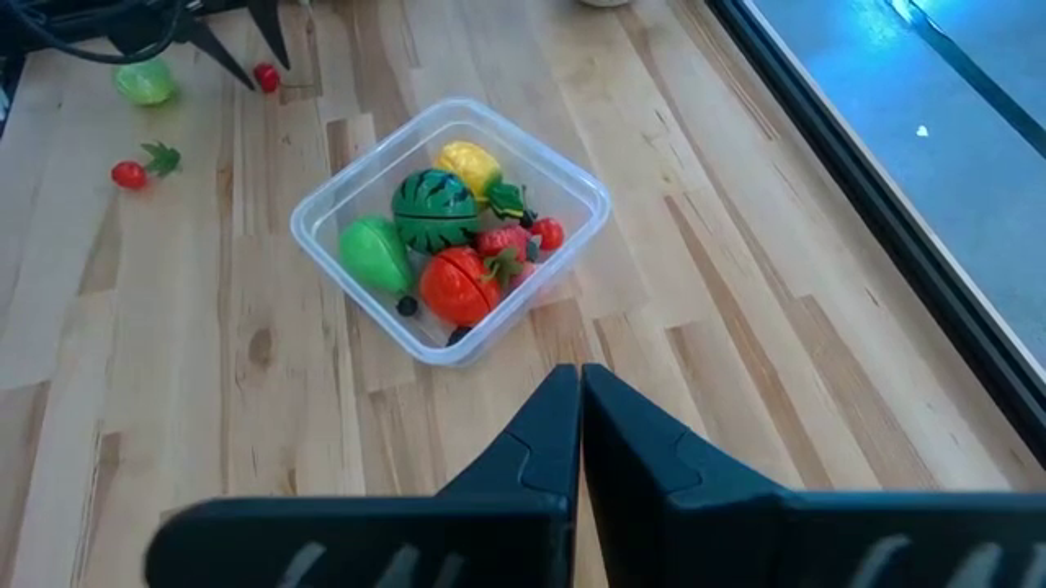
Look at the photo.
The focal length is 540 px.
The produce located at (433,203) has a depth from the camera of 0.365 m.
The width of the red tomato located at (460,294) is 0.052 m.
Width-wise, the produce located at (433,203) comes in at 0.056 m.
